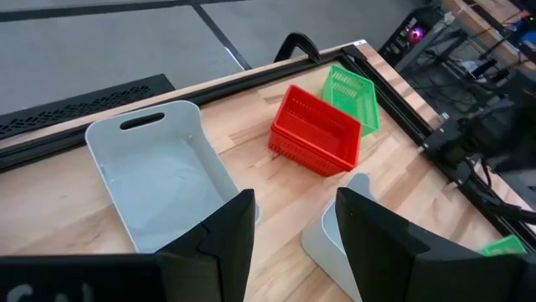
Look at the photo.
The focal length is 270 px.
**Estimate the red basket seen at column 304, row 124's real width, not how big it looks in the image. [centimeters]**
16.6 centimeters wide.

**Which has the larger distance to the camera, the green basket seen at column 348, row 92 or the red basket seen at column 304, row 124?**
The green basket is more distant.

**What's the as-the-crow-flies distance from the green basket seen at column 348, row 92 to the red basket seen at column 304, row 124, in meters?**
That's roughly 0.179 meters.

